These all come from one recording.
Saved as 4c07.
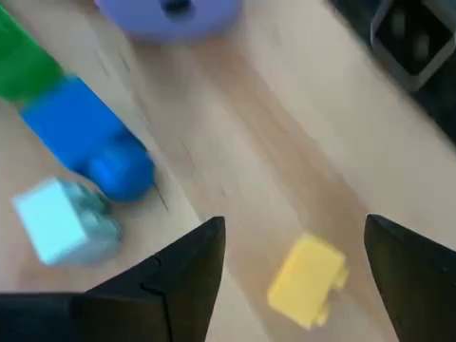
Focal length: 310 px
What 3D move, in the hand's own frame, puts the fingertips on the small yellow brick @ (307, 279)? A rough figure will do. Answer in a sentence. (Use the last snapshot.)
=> Relative to the gripper's fingertips, the small yellow brick @ (307, 279) is positioned 5 mm right, 24 mm down and 2 mm forward.
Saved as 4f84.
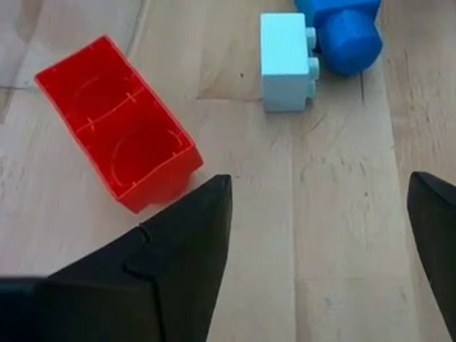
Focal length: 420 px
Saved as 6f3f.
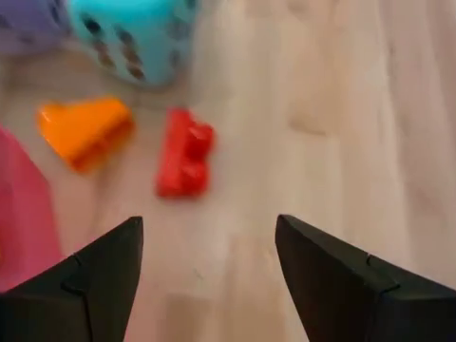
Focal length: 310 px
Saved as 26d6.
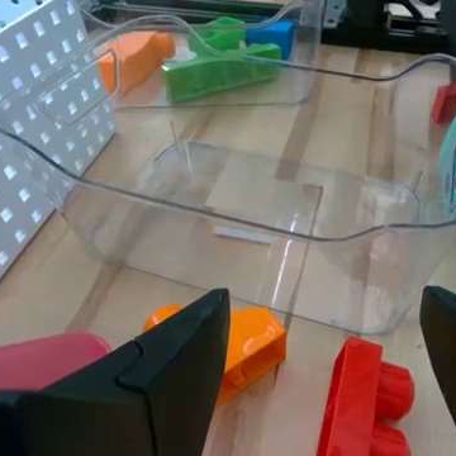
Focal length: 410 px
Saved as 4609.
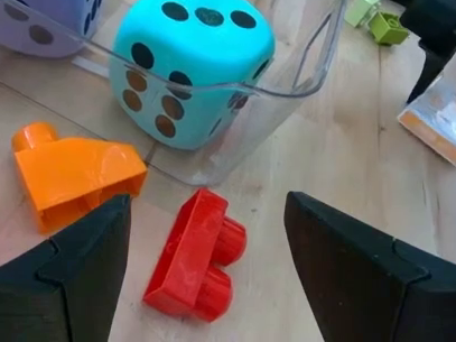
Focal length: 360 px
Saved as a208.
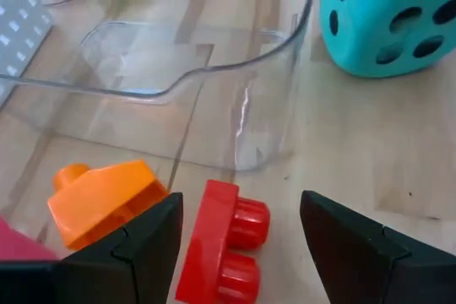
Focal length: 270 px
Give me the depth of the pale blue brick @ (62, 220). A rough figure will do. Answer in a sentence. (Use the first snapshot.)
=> The camera is separated from the pale blue brick @ (62, 220) by 125 mm.
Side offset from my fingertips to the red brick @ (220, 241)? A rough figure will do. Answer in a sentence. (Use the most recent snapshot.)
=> Lining my fingers up with the red brick @ (220, 241) takes a sideways move of 9 mm left.
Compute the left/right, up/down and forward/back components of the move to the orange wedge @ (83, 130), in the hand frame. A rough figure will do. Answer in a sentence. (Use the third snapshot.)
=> Reaching the orange wedge @ (83, 130) means the fingers travel 87 mm left, 6 mm up and 135 mm forward.
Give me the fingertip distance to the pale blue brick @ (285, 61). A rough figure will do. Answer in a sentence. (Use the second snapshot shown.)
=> The gap between the jaw tips and the pale blue brick @ (285, 61) is about 72 mm.
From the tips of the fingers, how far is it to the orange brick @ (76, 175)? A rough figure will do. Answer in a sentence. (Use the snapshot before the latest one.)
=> Measured from the fingertips, the orange brick @ (76, 175) is 107 mm away.
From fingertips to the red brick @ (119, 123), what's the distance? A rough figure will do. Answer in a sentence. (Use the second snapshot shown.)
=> Measured from the fingertips, the red brick @ (119, 123) is 84 mm away.
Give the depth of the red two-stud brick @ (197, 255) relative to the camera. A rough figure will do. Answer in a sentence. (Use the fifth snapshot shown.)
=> The red two-stud brick @ (197, 255) appears at a camera distance of 184 mm.
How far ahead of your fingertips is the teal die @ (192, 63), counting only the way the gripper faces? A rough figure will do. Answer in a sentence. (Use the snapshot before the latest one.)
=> For the fingertips to be even with the teal die @ (192, 63), the arm must advance 102 mm.
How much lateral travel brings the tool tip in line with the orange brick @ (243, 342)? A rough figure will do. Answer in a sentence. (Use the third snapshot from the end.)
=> Centering the tool tip on the orange brick @ (243, 342) calls for a sideways translation of 34 mm left.
